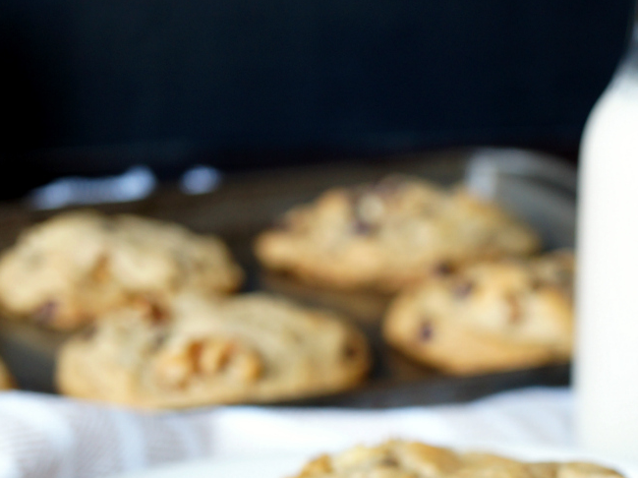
depth of the blurred cookie in background located at (x=212, y=353) - 65 centimeters.
the blurred cookie in background located at (x=212, y=353) estimated length - 9 centimeters.
